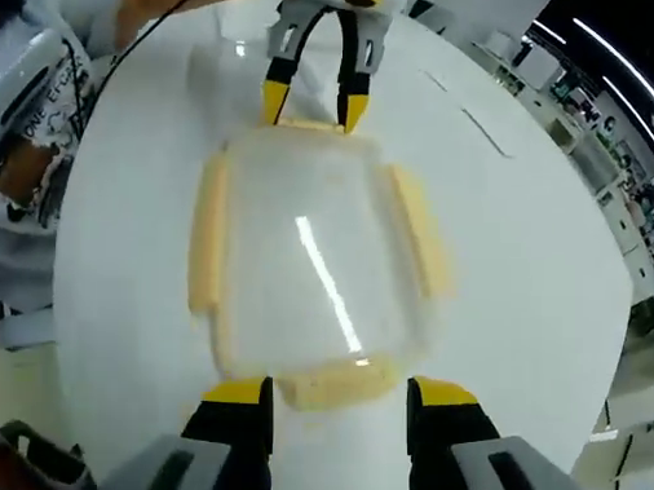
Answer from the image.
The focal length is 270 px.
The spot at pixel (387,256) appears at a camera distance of 203 millimetres.
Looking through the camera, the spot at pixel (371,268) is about 194 millimetres away.
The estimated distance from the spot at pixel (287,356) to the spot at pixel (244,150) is 168 millimetres.
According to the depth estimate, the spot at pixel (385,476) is 122 millimetres from the camera.
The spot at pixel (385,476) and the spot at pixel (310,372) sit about 87 millimetres from each other.
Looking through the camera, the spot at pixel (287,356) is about 149 millimetres away.
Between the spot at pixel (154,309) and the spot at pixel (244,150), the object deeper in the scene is the spot at pixel (244,150).
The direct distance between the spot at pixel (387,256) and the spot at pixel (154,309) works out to 166 millimetres.
